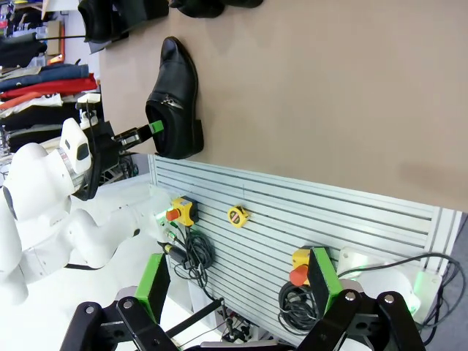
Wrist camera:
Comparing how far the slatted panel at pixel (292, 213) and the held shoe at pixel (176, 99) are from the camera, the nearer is the held shoe.
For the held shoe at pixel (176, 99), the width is 0.103m.
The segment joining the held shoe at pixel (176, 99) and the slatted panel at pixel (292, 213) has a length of 0.372m.
